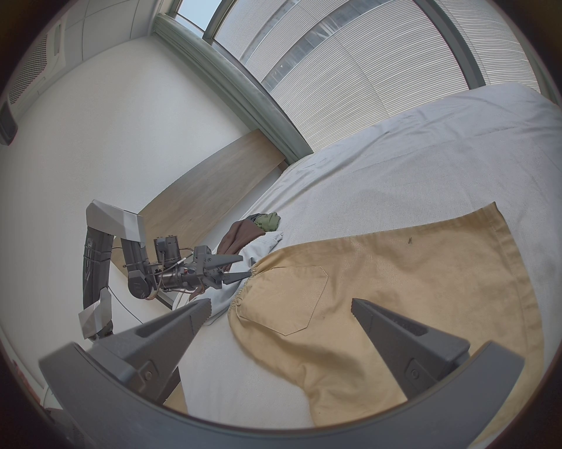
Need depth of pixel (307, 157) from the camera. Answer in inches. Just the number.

45.8

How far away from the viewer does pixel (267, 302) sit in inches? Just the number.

9.0

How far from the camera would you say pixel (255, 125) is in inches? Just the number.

47.9

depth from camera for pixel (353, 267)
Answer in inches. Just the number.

8.0

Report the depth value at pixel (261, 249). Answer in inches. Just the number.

17.0

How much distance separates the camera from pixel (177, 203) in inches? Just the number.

32.4

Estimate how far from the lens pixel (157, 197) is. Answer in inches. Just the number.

29.9

